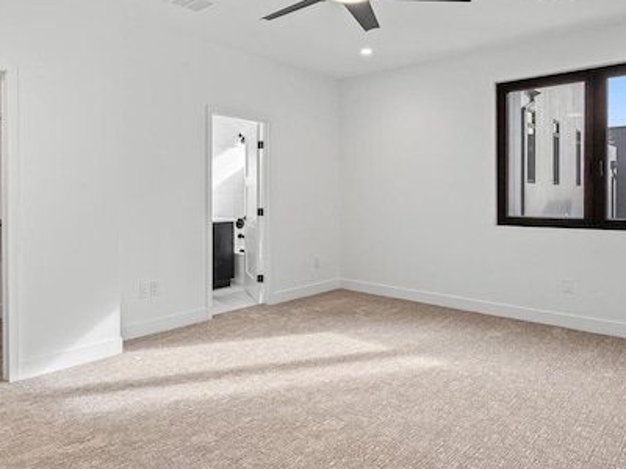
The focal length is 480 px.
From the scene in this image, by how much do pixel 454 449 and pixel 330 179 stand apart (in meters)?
4.30

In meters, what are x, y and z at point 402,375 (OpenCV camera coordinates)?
(0.63, 0.98, 3.41)

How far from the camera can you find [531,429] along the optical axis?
8.64 feet

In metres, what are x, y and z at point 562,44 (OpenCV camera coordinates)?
(2.38, -1.81, 4.46)

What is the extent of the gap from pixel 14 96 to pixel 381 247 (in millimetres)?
4157

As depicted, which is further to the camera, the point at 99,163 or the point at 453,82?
the point at 453,82

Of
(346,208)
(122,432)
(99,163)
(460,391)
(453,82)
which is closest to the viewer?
(122,432)

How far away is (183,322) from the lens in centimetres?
465

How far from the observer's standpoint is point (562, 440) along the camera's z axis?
2515mm

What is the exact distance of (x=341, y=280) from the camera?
6471 mm

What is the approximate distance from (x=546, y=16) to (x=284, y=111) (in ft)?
9.40

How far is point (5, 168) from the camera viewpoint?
325 centimetres

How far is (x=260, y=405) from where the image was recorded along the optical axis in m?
2.94

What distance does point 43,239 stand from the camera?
3.44 meters

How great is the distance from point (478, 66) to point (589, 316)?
2.74 m

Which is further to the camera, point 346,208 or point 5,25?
point 346,208

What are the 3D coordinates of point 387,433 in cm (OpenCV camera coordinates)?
(40, 105, 259)

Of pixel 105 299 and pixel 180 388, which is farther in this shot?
pixel 105 299

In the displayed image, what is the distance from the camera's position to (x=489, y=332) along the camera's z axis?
445cm

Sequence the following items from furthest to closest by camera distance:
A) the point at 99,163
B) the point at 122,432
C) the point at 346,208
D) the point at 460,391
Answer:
the point at 346,208
the point at 99,163
the point at 460,391
the point at 122,432

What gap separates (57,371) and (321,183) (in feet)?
12.0

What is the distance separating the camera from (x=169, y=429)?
2.67m

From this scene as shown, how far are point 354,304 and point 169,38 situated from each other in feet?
11.2
